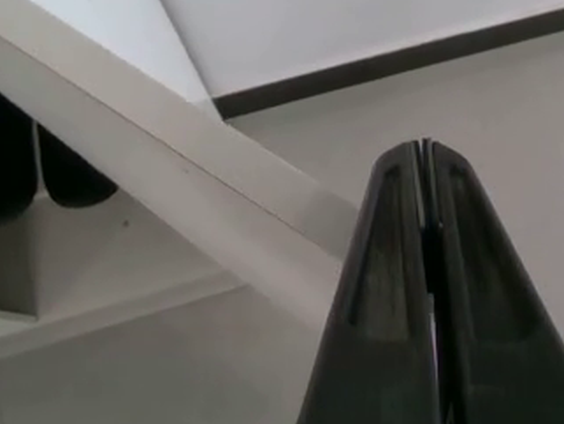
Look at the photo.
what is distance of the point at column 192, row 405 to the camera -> Roughly 983 mm
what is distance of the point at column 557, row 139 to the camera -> Roughly 1047 mm
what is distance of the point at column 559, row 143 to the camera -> Roughly 1046 mm
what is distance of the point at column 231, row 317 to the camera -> Roughly 994 mm
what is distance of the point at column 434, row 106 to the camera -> Roughly 1084 mm
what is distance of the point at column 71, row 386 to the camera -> Roughly 1005 mm
